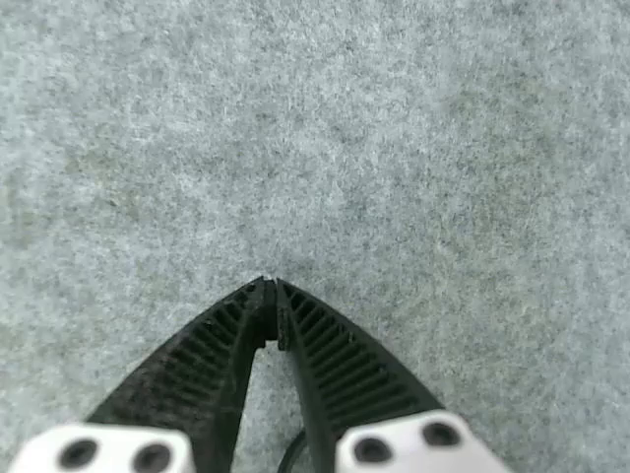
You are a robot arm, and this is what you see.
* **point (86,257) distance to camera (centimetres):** 13.4
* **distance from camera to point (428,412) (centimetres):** 8.2
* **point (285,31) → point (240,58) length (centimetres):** 1.7
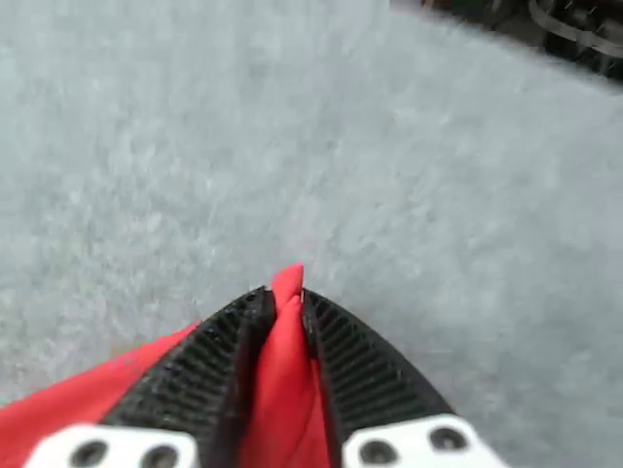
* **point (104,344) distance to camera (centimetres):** 15.4
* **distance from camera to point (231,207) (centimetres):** 17.4
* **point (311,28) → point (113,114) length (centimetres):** 9.8
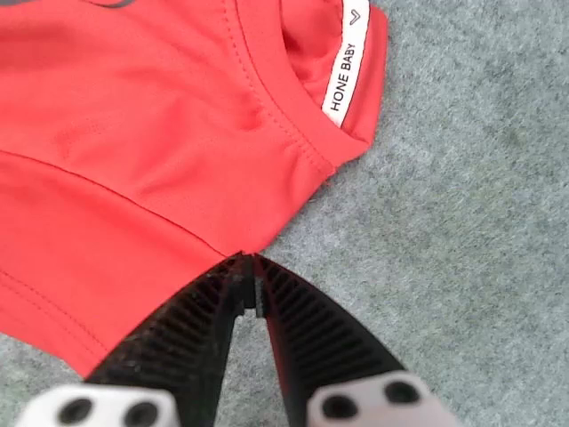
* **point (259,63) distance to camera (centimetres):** 16.4
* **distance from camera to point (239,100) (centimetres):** 17.0
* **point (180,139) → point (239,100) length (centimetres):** 3.0
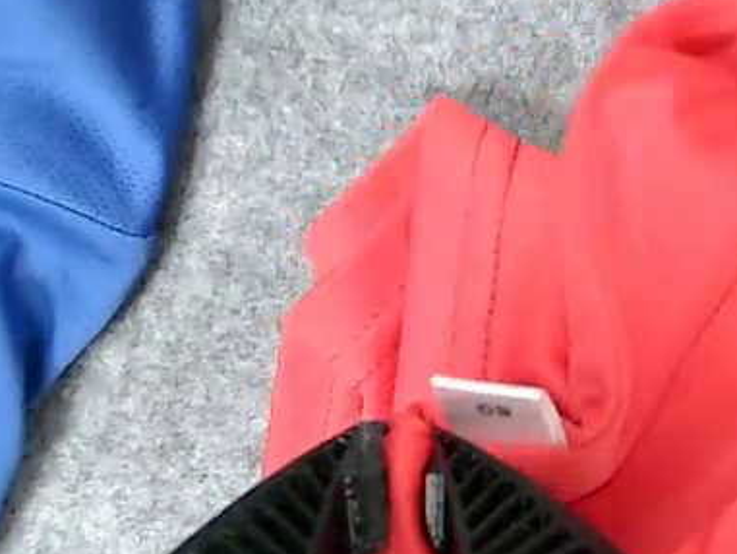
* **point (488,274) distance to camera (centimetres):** 15.0
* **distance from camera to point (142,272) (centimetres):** 17.9
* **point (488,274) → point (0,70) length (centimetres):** 8.8
